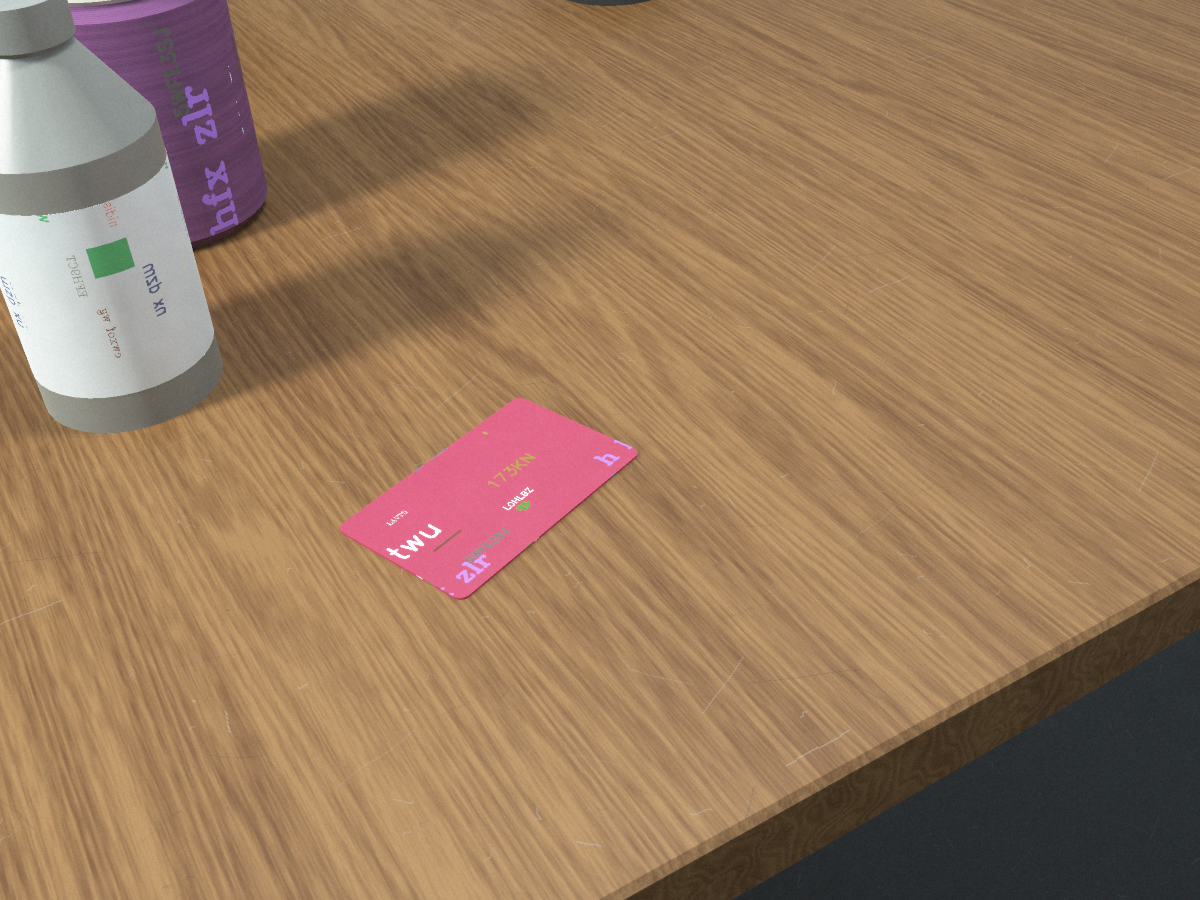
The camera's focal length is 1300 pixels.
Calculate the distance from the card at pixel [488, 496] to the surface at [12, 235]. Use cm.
16.8 centimeters.
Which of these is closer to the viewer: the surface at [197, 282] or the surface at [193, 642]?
The surface at [193, 642].
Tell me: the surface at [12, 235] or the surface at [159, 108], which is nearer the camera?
The surface at [12, 235].
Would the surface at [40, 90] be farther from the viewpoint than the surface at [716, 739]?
Yep.
